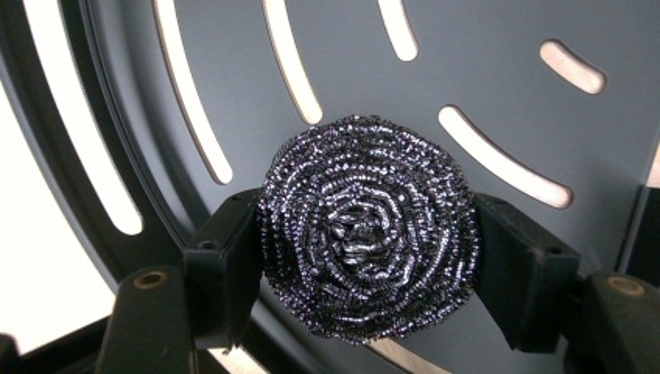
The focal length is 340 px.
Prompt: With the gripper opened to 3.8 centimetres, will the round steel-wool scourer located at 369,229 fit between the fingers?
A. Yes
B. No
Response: B.

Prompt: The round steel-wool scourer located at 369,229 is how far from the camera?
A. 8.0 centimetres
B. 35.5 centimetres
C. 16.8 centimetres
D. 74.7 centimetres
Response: A.

